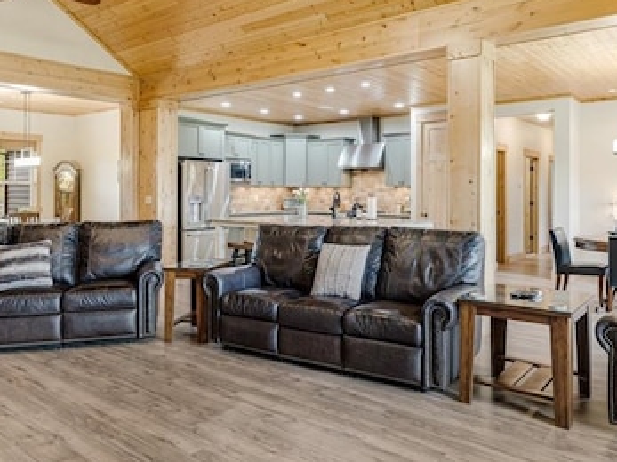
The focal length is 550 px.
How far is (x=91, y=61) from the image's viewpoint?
7113 millimetres

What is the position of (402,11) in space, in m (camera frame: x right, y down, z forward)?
(0.86, -2.01, 4.81)

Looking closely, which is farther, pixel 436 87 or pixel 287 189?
pixel 287 189

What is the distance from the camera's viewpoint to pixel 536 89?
25.3 feet

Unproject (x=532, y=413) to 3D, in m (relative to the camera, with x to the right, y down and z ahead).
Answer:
(1.28, 1.03, 3.17)

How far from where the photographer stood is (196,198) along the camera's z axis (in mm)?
8560

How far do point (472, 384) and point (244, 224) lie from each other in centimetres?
506

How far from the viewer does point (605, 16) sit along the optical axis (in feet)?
12.5

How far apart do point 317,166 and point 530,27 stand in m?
6.59

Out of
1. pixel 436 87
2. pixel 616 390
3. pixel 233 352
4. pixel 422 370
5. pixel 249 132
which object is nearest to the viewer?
pixel 616 390

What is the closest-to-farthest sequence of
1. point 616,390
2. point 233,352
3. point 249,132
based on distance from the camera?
point 616,390 < point 233,352 < point 249,132

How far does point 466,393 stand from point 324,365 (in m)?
1.00

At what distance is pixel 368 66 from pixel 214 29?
192 cm

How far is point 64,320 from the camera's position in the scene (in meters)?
4.49

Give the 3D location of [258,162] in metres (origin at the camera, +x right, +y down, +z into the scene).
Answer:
(-0.93, -1.32, 10.27)

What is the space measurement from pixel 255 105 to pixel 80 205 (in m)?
4.43

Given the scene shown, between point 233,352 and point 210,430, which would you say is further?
point 233,352

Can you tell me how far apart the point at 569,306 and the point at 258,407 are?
1.87 m

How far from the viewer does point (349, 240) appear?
4.25 metres

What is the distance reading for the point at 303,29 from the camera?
5455 millimetres

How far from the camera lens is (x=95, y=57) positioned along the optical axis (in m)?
7.14

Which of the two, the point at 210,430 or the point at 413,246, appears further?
the point at 413,246

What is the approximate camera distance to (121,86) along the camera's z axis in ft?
24.5
